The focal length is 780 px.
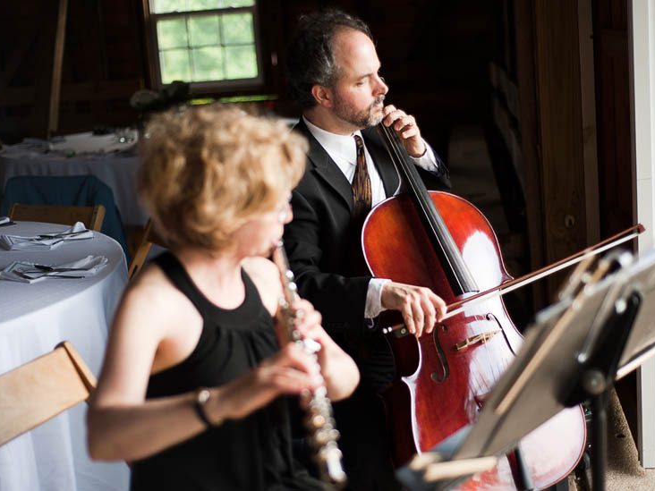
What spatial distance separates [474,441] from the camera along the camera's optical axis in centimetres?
107

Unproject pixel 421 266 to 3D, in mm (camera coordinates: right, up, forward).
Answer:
(236, -54, 1948)

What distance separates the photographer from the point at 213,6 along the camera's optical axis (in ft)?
26.3

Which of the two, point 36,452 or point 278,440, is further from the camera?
point 36,452

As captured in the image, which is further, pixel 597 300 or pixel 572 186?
pixel 572 186

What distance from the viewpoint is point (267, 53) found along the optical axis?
7.87 m

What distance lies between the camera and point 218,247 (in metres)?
1.20

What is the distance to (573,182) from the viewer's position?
303cm

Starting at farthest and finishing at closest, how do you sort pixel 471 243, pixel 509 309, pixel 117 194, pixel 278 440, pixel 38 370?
pixel 117 194 > pixel 509 309 > pixel 471 243 > pixel 38 370 > pixel 278 440

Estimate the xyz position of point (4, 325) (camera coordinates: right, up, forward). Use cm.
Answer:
(-80, -20, 193)

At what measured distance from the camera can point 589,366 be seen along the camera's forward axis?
1.22 m

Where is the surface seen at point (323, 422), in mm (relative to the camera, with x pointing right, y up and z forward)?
(-5, -228, 1005)

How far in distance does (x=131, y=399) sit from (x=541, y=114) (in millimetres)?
2356

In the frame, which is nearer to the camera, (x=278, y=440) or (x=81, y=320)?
(x=278, y=440)

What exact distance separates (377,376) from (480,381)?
1.14 feet

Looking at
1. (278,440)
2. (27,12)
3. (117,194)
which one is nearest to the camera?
(278,440)

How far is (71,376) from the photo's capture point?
1.66 meters

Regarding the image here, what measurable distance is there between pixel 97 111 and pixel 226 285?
755 cm

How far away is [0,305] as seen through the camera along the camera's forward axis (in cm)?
207

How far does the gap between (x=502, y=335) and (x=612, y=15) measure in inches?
55.5

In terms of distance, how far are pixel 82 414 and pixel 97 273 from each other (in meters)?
0.41

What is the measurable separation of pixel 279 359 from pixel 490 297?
796 millimetres

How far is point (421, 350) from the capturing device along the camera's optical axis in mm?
1775
